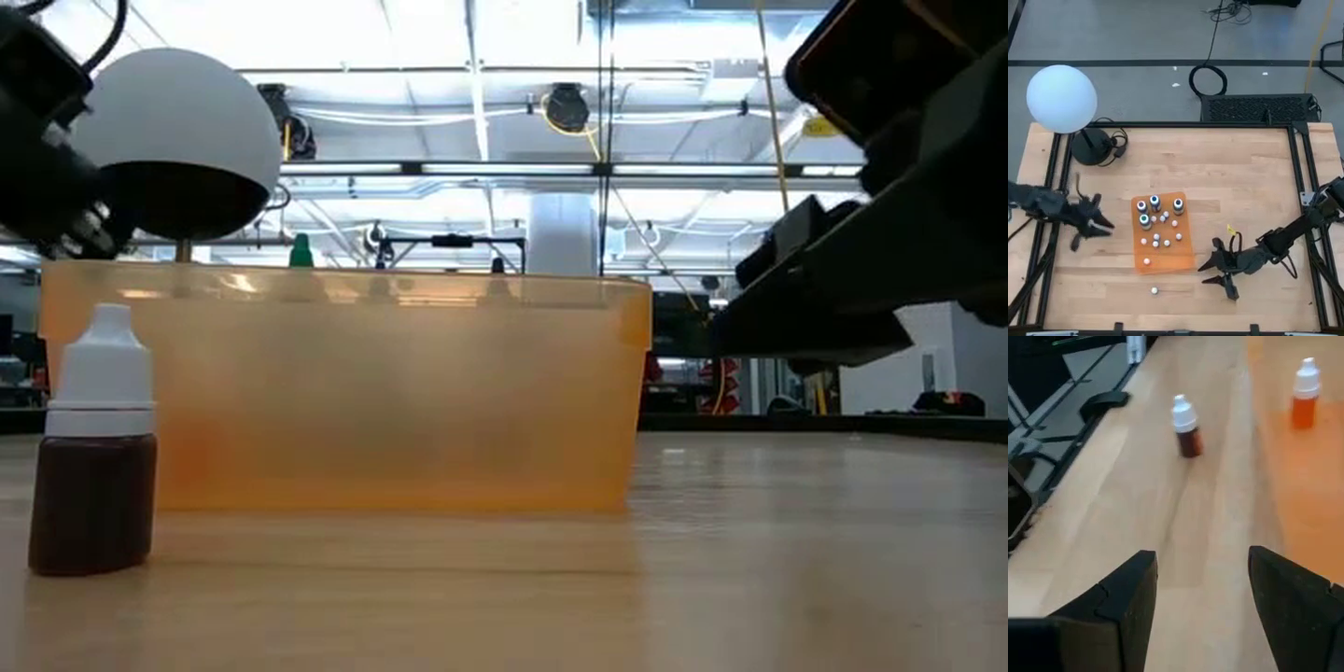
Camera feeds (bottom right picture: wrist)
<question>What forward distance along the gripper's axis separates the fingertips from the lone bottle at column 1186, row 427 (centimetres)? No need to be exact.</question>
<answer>13</answer>
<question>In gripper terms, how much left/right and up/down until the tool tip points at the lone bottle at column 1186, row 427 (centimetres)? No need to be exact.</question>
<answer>left by 0 / up by 3</answer>
